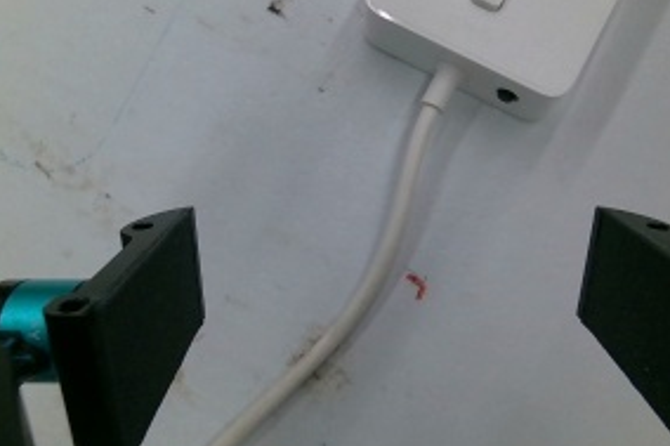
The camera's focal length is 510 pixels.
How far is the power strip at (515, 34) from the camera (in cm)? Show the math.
Physical size ≈ 8.7 cm
Endpoints: (369, 34), (598, 34)
Apparent size = 598 − 369 = 229 px
Distance = focal length × physical size ÷ apparent size = 510 × 8.7 ÷ 229 = 19.4 cm
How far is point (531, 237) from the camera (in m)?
0.211
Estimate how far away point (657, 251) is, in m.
0.086
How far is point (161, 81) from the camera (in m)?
0.227
